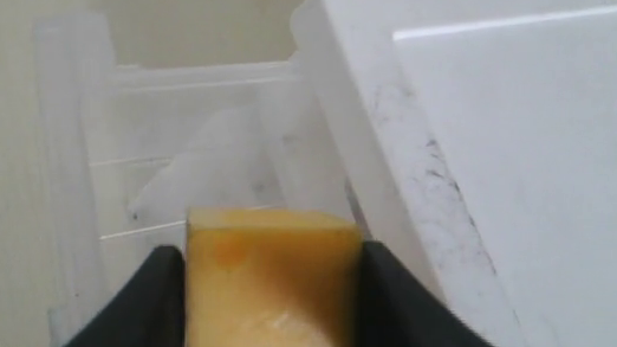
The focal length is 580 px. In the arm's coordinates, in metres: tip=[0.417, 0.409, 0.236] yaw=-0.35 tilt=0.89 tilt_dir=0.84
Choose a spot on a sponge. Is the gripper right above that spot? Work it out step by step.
Sponge: pixel (268, 333)
Going straight down, the gripper lands at: (266, 284)
Error right in the image ≈ -0.003 m
Error up in the image ≈ -0.011 m
Image right, in the arm's axes = (cos(yaw), sin(yaw)) = (cos(-0.35), sin(-0.35)) = (0.939, -0.343)
Image up, in the arm's axes = (-sin(yaw), cos(yaw)) = (0.343, 0.939)
Move = error right × image right + error up × image up = -0.003 × (0.939, -0.343) + (-0.011) × (0.343, 0.939) = (-0.007, -0.009) m
Goal = tip + move = (0.417, 0.409) + (-0.007, -0.009) = (0.410, 0.400) m
Length of the move = √((-0.007)² + (-0.009)²) = 0.011 m
Lined up (within 0.02 m)? 0.011 < 0.02, so yes
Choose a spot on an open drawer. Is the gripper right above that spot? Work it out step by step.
Open drawer: pixel (189, 155)
Going straight down, the gripper lands at: (266, 284)
Error right in the image ≈ 0.053 m (measured parallel to the ground, though from here the point appears left of the landing spot)
Error up in the image ≈ 0.128 m
Image right, in the arm's axes = (cos(yaw), sin(yaw)) = (cos(-0.35), sin(-0.35)) = (0.939, -0.343)
Image up, in the arm's axes = (-sin(yaw), cos(yaw)) = (0.343, 0.939)
Move = error right × image right + error up × image up = 0.053 × (0.939, -0.343) + 0.128 × (0.343, 0.939) = (0.094, 0.102) m
Goal = tip + move = (0.417, 0.409) + (0.094, 0.102) = (0.511, 0.511) m
Length of the move = √(0.094² + 0.102²) = 0.139 m
Lined up (within 0.02 m)? 0.139 ≥ 0.02, so no
